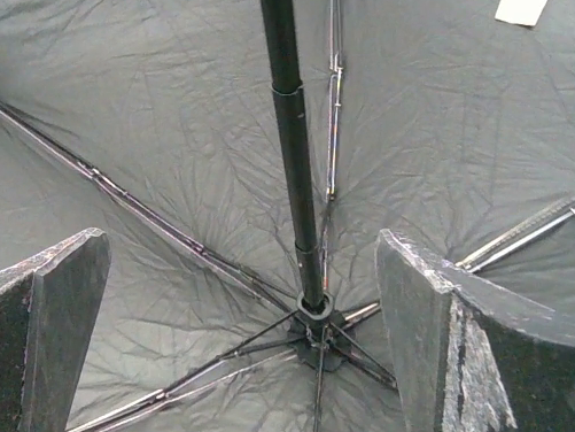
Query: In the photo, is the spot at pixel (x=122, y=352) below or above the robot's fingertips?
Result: The spot at pixel (x=122, y=352) appears below the robot's fingertips in the photo.
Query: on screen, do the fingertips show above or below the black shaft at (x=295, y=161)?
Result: The fingertips appear below the black shaft at (x=295, y=161) in the image.
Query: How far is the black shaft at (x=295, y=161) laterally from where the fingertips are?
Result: From here, 2 cm right.
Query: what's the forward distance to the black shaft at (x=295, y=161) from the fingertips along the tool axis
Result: Around 4 cm forward.
